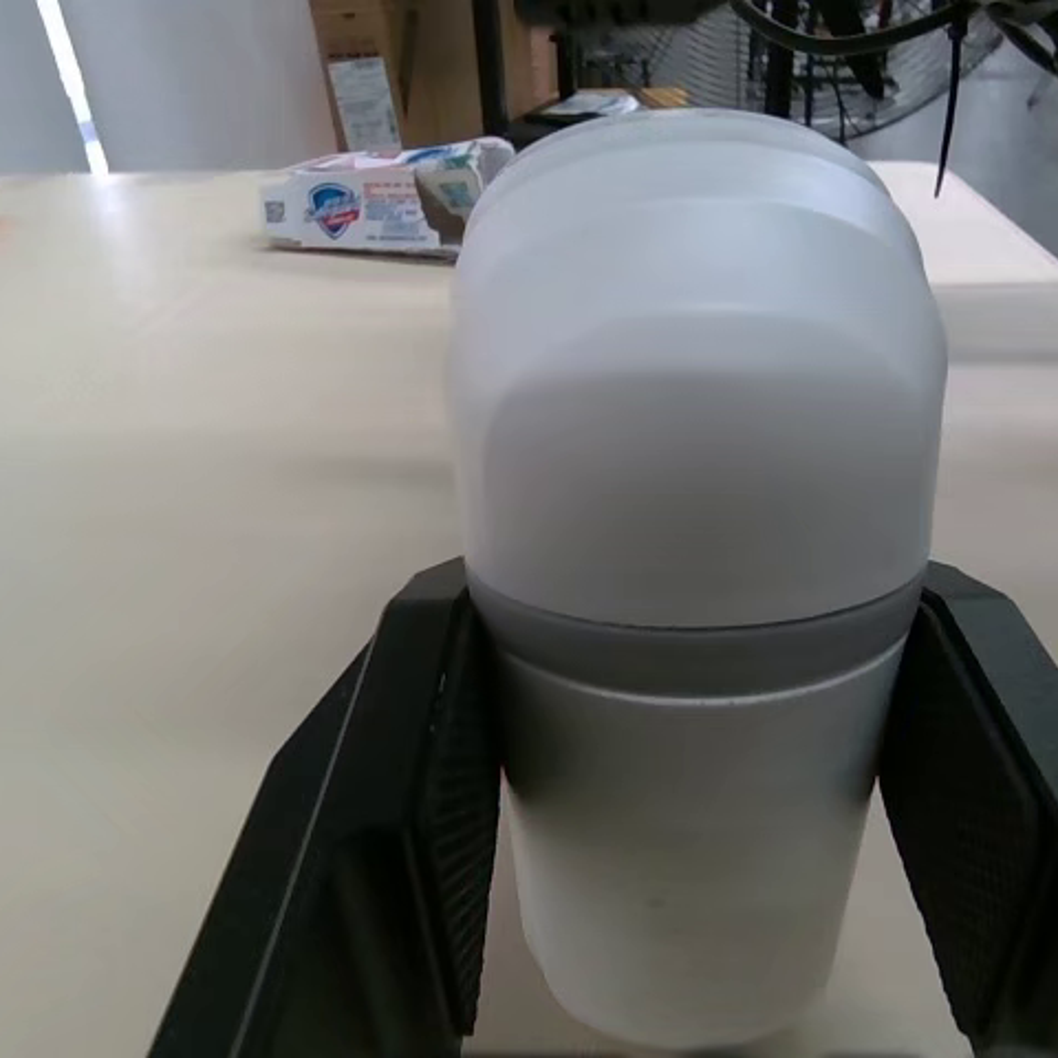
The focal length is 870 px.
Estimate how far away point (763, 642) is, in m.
0.068
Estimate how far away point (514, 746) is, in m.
0.082
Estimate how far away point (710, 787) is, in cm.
7.5
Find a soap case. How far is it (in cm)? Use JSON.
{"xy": [693, 552], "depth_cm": 6.5}
